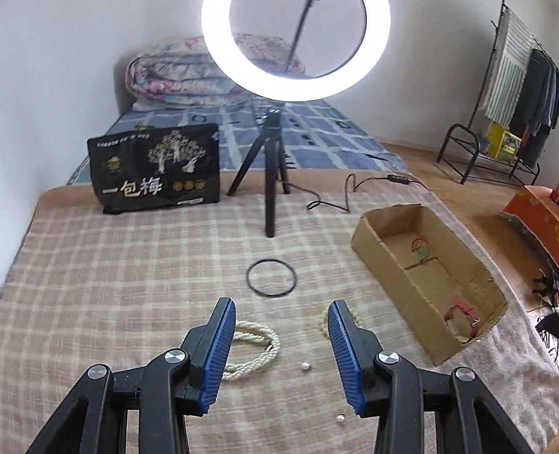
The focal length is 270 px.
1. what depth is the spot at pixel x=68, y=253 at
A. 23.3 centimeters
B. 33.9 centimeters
B.
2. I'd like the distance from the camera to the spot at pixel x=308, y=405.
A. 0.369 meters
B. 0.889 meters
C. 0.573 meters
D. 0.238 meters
D.
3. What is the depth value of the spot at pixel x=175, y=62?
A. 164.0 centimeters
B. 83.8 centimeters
B.
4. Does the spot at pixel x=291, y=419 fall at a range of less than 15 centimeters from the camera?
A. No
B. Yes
A.
